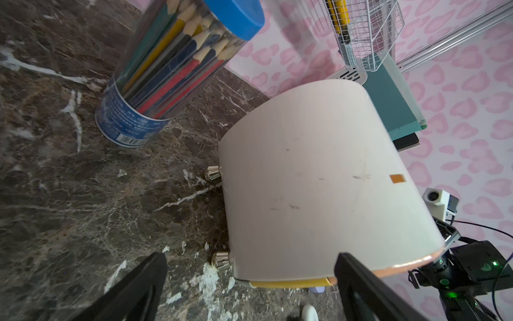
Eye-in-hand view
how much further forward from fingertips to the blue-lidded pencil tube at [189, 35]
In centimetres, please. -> approximately 9.3 cm
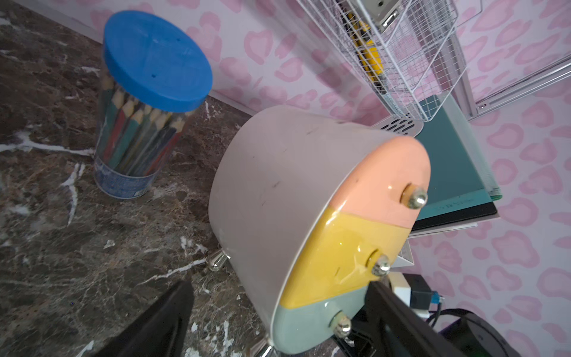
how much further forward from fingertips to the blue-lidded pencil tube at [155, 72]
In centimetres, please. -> approximately 8.5 cm
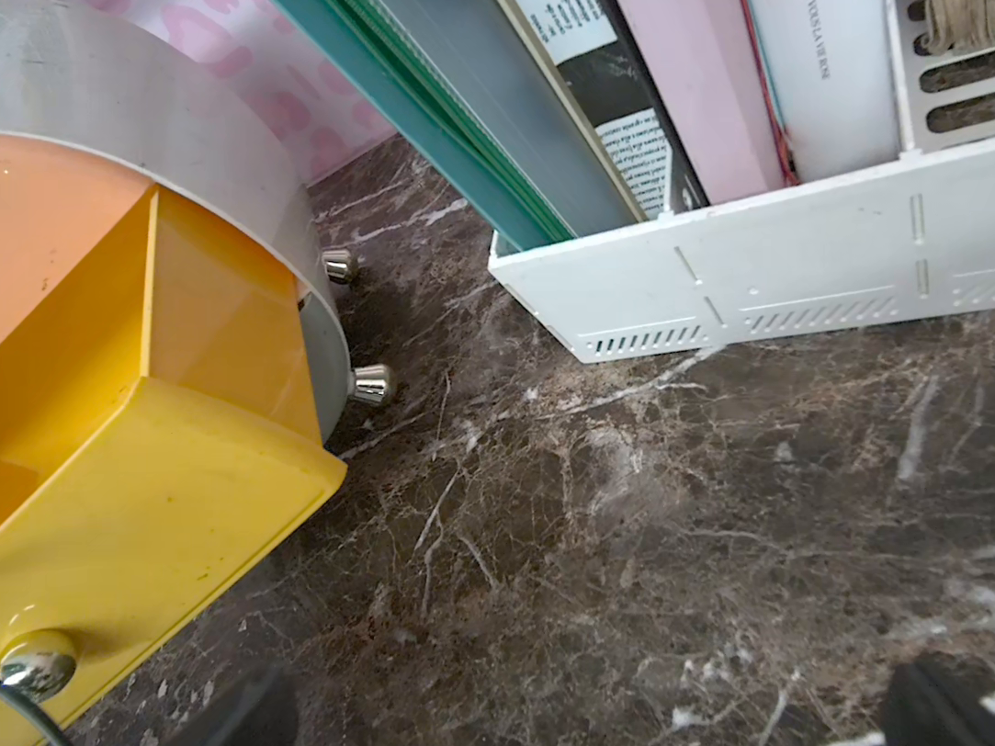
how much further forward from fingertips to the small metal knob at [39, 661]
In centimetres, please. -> approximately 8.2 cm
